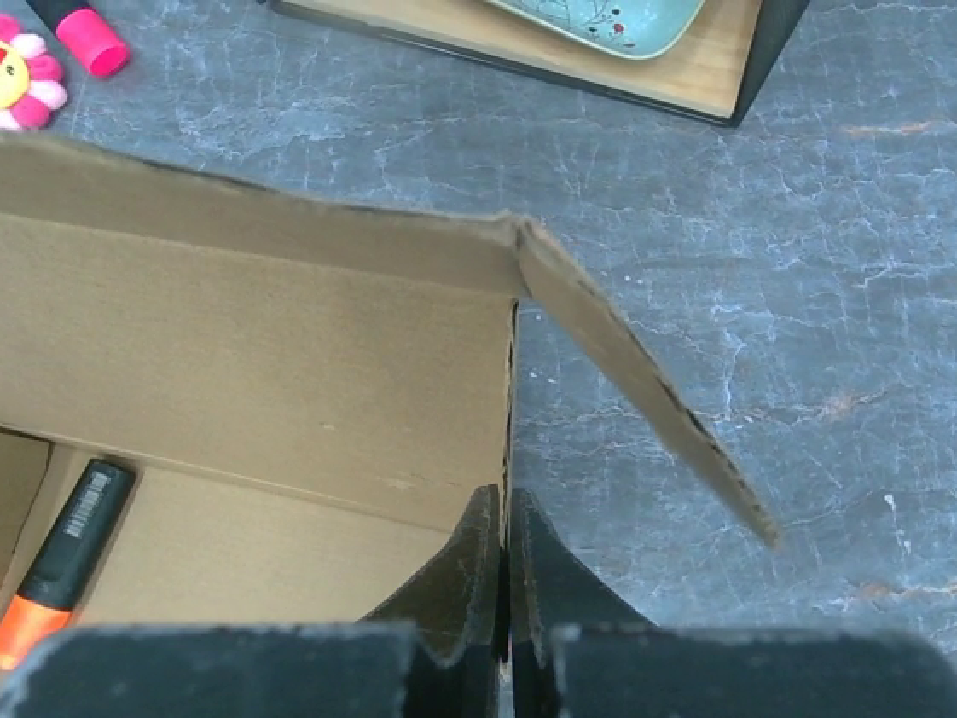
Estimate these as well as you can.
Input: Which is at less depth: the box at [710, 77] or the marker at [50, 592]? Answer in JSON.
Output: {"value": "marker"}
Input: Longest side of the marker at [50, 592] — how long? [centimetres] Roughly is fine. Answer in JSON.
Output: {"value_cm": 11}
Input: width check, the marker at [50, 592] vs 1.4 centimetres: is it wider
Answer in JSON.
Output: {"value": true}
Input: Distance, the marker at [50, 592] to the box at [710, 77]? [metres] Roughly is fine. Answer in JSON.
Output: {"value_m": 0.44}
